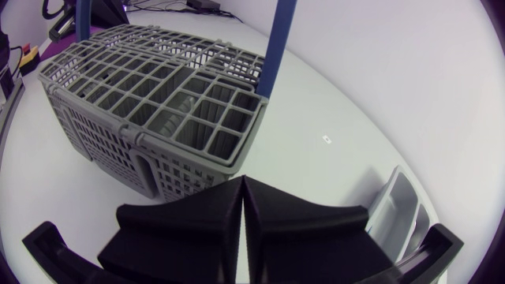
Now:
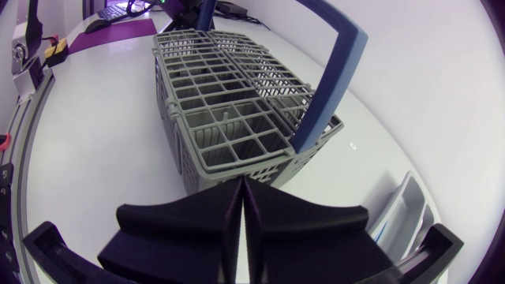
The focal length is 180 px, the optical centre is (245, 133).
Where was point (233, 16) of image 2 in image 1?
[205, 11]
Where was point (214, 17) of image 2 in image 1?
[184, 13]
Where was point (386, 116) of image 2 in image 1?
[369, 104]
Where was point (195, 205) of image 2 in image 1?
on the gripper
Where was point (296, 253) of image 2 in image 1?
on the gripper
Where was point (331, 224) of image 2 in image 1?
on the gripper
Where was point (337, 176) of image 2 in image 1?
[303, 176]
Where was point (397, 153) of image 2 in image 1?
[383, 145]
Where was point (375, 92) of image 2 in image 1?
[356, 79]
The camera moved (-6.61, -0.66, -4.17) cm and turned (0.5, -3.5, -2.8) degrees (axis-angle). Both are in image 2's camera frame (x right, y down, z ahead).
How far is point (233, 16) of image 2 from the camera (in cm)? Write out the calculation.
In image 1: (205, 11)
Lens distortion: too large to triangulate
Depth by eye ≈ 82.7 cm
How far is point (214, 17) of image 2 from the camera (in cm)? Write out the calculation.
In image 1: (184, 13)
Lens distortion: too large to triangulate
Depth by eye ≈ 75.1 cm
